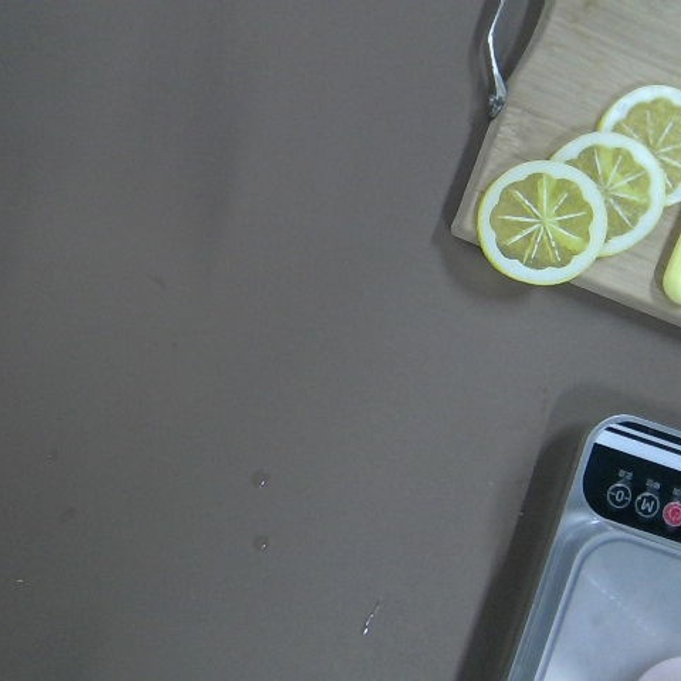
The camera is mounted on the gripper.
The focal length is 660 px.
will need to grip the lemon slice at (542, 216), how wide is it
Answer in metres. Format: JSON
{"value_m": 0.059}
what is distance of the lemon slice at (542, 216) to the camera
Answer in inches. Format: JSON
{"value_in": 12.2}
